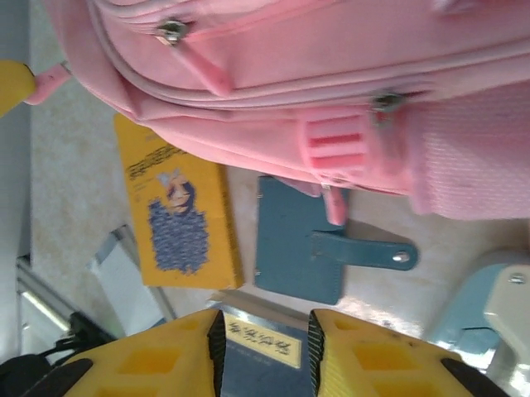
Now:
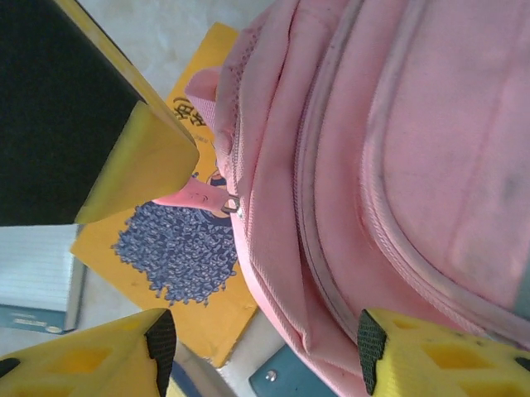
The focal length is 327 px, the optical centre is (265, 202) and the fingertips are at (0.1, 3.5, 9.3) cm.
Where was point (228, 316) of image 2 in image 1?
[222, 258]
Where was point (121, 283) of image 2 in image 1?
[172, 282]
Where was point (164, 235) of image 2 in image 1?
[170, 242]
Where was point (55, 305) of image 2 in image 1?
[158, 317]
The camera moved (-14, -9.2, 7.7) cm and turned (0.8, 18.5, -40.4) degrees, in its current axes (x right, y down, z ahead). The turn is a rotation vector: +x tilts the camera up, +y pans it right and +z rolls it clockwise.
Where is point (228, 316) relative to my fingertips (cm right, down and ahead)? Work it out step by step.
Match in image 1: (222, 258)
Lens distortion: small
Corrected for the turn = (222, 258) rotated by (-0.8, -18.5, 40.4) degrees = (82, 184)
Parallax in x = 82 - 228 = -146 px
Pixels from centre = 82 - 265 = -183 px
Depth = (focal length · move right - pixels from centre · move ahead) / parallax = (327 · (-14) - (-183) · 7.7) / (-146) = (-4578 - (-1409.1)) / (-146) = -3168.9 / (-146) = 21.7 cm
Right of the camera = (x - centre x) · depth / focal length = (228 - 265) · 21.7 / 327 = -2.5 cm
Down from the camera = (y - centre y) · depth / focal length = (316 - 202) · 21.7 / 327 = 7.6 cm
From the fingertips = (right, down, depth) - fingertips = (-2.5, 7.6, 21.7) - (0.1, 3.5, 9.3) = (-2.6, 4.1, 12.4) cm
Between the fingers? no
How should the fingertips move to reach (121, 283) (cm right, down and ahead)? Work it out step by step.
Match in image 1: (172, 282)
Lens distortion: small
Corrected for the turn = (172, 282) rotated by (-0.8, -18.5, 40.4) degrees = (10, 167)
Parallax in y = 167 - 283 = -116 px
Pixels from centre = 167 - 202 = -35 px
Depth = (focal length · move down - pixels from centre · move ahead) / parallax = (327 · (-9.2) - (-35) · 7.7) / (-116) = (-3008.4 - (-269.5)) / (-116) = -2738.9 / (-116) = 23.6 cm
Right of the camera = (x - centre x) · depth / focal length = (121 - 265) · 23.6 / 327 = -10.4 cm
Down from the camera = (y - centre y) · depth / focal length = (283 - 202) · 23.6 / 327 = 5.8 cm
From the fingertips = (right, down, depth) - fingertips = (-10.4, 5.8, 23.6) - (0.1, 3.5, 9.3) = (-10.5, 2.3, 14.3) cm
Between the fingers? no
